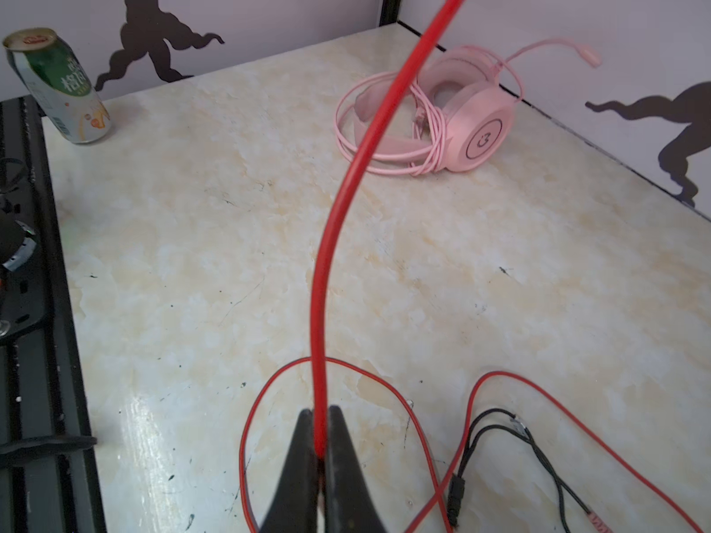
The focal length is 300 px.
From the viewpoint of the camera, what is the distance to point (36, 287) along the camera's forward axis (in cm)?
25.8

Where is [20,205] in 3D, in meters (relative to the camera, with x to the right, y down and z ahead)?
(-0.391, -0.066, 0.301)

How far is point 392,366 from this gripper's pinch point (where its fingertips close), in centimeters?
19.8

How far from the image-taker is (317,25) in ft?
2.039

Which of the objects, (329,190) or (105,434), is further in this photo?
(329,190)

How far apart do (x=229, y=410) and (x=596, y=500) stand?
29.2 cm

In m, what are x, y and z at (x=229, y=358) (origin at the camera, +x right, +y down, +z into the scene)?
(-0.117, 0.079, 0.266)

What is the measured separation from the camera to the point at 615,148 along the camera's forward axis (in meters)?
0.514

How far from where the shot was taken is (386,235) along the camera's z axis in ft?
1.182

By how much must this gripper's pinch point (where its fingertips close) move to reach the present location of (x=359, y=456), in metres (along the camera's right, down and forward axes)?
(0.014, 0.095, 0.150)

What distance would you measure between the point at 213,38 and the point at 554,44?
1.945ft

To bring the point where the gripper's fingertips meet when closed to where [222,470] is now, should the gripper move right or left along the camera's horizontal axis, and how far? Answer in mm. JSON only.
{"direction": "left", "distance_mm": 91}

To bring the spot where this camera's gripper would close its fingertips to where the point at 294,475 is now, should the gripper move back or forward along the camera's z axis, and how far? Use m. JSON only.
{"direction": "back", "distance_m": 0.029}

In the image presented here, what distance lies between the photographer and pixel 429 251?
0.357 meters

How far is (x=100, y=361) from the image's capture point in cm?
24.7

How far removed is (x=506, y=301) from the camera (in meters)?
0.337

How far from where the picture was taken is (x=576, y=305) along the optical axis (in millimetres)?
347

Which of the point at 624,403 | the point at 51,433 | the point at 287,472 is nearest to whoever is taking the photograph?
the point at 287,472

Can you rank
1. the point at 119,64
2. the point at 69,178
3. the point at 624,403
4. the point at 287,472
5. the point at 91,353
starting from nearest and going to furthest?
the point at 287,472, the point at 91,353, the point at 624,403, the point at 69,178, the point at 119,64

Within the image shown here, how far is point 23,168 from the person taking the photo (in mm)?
329

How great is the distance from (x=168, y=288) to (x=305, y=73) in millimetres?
432

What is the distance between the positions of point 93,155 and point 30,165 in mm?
78

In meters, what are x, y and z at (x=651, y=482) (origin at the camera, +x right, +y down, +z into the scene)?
(0.228, 0.157, 0.273)

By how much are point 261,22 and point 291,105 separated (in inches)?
9.15

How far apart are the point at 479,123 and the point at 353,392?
307 mm

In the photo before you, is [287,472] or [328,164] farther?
[328,164]

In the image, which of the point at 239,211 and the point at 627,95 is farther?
the point at 627,95
